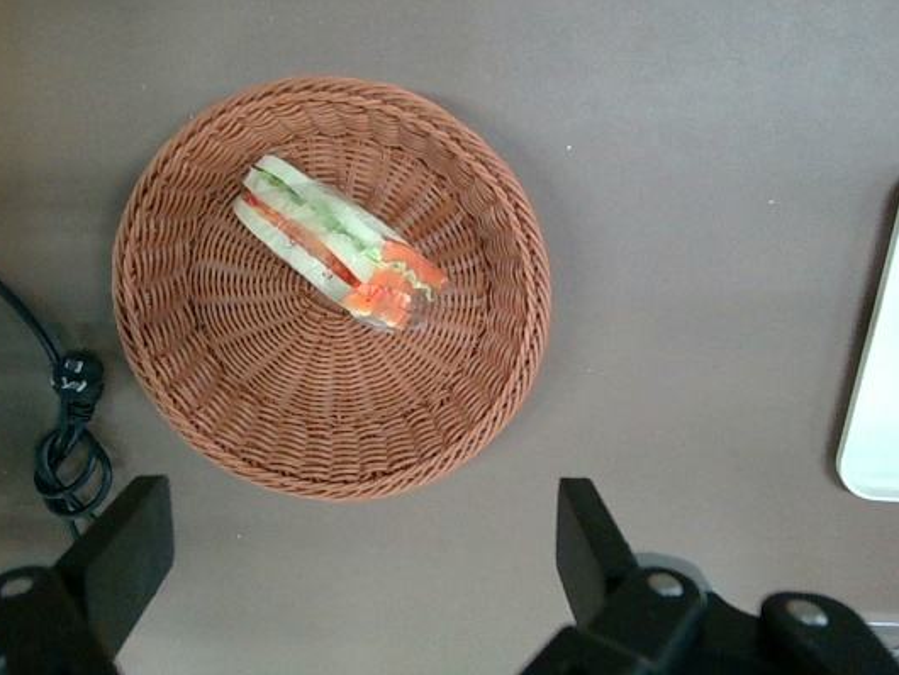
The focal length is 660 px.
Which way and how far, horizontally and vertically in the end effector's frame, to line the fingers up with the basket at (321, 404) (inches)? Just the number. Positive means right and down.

-2.4, 4.0

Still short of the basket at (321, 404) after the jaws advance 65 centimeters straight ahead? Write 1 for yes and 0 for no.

0

